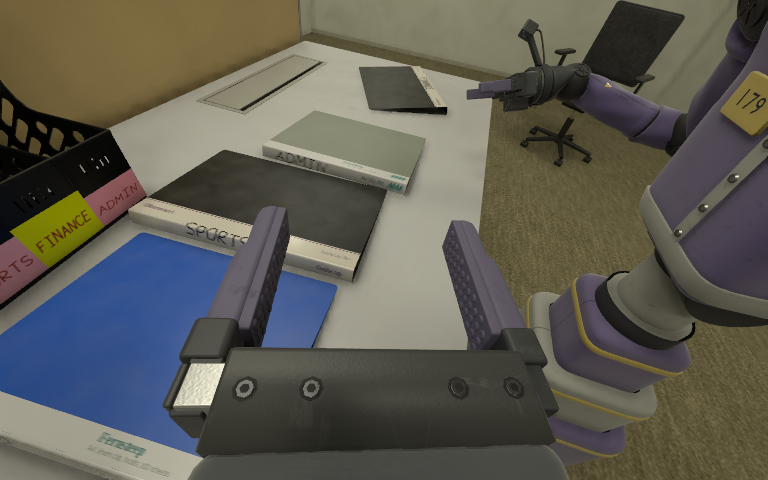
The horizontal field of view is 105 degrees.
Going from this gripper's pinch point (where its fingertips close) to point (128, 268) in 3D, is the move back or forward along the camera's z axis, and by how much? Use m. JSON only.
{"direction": "forward", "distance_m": 0.264}

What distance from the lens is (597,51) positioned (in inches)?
86.88

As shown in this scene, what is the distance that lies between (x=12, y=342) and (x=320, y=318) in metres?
0.313

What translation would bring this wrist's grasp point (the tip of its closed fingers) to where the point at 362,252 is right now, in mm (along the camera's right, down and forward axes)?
(-29, 25, 345)

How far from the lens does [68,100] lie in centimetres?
57.0

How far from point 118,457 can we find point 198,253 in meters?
0.247

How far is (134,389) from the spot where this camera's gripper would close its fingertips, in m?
0.327

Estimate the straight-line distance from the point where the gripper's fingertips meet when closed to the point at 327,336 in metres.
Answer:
0.283

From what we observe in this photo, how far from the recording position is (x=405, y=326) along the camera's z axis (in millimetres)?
397

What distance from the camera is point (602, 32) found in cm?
215.4

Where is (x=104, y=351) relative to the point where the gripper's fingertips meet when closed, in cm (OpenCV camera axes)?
(-29.0, 12.3, 18.4)

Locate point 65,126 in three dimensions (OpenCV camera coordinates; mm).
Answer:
(-457, -163, 425)

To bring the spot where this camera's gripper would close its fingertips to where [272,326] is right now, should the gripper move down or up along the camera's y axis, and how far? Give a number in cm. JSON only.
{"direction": "down", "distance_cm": 11.1}

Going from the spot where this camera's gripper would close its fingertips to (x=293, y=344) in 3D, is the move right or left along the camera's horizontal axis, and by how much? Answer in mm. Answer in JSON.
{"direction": "left", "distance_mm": 101}

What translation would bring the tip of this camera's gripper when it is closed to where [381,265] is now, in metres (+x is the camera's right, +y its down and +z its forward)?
(0.002, 0.045, 0.334)

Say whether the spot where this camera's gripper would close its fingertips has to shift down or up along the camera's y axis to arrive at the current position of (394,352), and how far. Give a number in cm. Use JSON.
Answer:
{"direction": "down", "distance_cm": 3.1}

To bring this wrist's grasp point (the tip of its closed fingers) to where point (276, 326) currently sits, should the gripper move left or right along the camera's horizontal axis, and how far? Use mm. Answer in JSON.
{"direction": "left", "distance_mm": 126}

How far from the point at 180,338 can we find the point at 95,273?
16.3cm

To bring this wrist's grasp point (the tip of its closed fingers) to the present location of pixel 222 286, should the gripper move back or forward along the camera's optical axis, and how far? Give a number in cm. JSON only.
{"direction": "back", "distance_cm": 4.3}

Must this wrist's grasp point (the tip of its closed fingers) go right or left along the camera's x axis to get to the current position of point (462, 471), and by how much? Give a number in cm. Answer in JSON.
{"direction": "right", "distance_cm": 2.0}
